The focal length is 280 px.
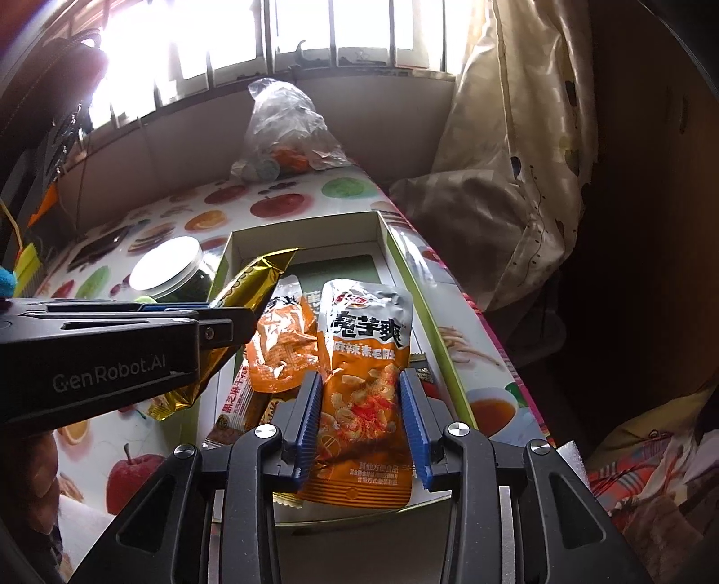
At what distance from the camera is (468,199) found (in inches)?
19.60

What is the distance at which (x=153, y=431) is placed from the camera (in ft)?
0.463

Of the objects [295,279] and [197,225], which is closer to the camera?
[295,279]

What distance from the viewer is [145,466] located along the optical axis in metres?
0.121

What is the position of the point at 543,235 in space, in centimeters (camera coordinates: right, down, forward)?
(35.6, -13.6, 43.3)

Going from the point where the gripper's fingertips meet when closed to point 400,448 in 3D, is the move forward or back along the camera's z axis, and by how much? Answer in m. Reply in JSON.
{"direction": "back", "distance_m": 0.025}

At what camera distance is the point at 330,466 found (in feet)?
0.316

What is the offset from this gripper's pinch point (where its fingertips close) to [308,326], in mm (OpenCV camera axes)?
(-34, -23, 53)

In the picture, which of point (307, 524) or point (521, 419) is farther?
point (521, 419)

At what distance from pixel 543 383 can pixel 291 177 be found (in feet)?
2.712

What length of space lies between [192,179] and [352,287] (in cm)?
59.7

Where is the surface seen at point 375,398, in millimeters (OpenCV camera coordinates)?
(7, 39, 112)

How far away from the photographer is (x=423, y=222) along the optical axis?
571mm

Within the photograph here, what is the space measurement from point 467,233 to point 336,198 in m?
0.288

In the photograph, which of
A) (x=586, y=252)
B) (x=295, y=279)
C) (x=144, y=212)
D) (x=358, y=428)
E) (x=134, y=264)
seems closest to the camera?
(x=358, y=428)

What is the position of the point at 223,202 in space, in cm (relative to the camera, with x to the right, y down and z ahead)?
(-23.0, -17.7, 41.0)

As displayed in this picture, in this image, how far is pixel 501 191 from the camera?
46.5cm

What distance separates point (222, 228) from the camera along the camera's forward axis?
0.336 m

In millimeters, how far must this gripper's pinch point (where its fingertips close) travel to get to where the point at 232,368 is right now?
103

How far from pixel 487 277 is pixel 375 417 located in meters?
0.481

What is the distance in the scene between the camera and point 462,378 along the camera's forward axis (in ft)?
0.549

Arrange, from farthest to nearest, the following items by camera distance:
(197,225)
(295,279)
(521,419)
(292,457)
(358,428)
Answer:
(197,225) > (295,279) > (521,419) > (358,428) > (292,457)

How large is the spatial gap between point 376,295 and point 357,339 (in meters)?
0.034

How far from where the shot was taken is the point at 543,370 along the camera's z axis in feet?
2.209

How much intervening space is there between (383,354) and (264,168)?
46.4cm

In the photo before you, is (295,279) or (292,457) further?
(295,279)

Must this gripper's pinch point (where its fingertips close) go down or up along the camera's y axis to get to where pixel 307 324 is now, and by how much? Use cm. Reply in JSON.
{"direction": "up", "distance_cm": 2.4}
